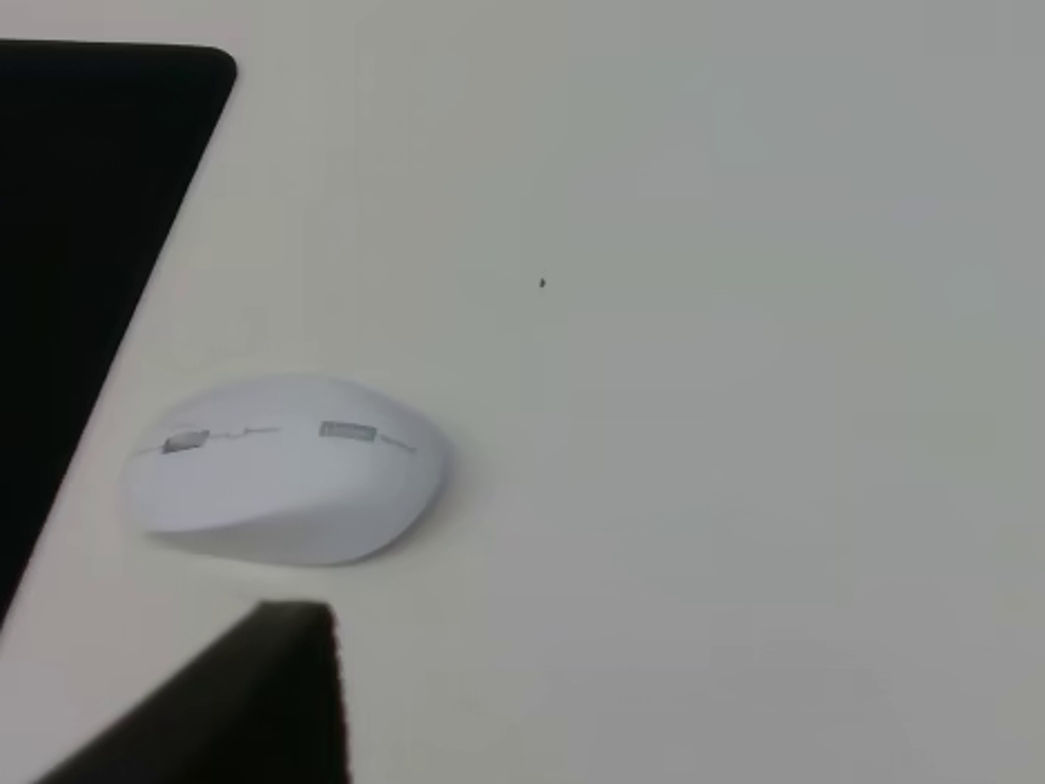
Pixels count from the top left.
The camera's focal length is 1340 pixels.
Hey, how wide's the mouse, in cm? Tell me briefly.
About 5.6 cm across.
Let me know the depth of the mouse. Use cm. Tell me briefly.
The depth is 38.4 cm.
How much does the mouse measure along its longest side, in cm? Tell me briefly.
It comes to about 9.0 cm.
